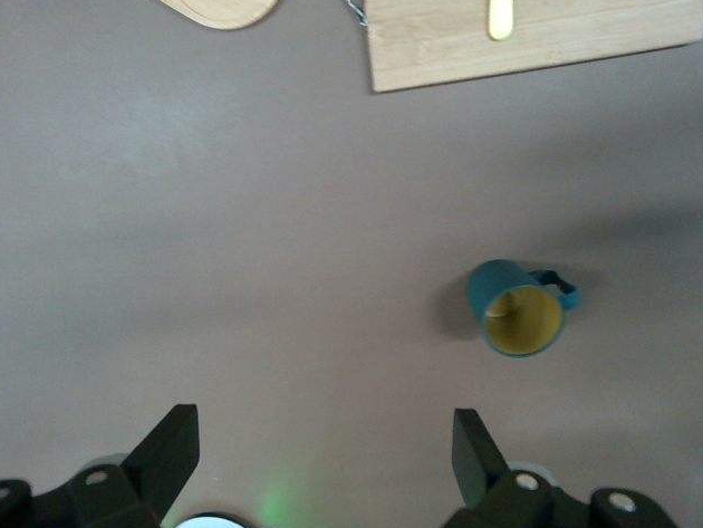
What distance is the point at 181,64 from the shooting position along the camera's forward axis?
1.534 ft

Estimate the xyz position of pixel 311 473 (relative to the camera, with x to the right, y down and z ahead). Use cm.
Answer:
(-5.7, 30.4, 62.1)

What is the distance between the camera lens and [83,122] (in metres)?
0.489

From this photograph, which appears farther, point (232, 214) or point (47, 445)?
point (47, 445)

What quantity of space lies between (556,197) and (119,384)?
2.004 feet

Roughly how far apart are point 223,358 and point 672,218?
22.61 inches

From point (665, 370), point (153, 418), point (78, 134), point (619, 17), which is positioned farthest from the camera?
point (153, 418)

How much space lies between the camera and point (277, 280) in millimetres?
536

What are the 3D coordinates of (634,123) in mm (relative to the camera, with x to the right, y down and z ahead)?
(309, -153, 467)

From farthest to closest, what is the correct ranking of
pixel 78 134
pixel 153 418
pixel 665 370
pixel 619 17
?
pixel 153 418 → pixel 665 370 → pixel 78 134 → pixel 619 17

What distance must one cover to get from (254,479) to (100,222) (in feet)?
1.357

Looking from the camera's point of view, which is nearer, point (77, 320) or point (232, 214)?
point (232, 214)

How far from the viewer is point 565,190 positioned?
19.31 inches

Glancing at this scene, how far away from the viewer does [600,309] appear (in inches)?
20.88

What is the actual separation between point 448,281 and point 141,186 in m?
0.383

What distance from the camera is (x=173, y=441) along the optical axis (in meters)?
0.131

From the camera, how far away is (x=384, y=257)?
52.2 cm

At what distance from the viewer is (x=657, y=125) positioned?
46.7 centimetres

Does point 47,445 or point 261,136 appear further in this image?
point 47,445

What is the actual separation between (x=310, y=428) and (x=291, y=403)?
4.6cm

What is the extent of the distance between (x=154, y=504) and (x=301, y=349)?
0.446m

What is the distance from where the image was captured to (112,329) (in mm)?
565

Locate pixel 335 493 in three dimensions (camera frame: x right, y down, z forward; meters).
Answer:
(-0.024, 0.338, 0.629)
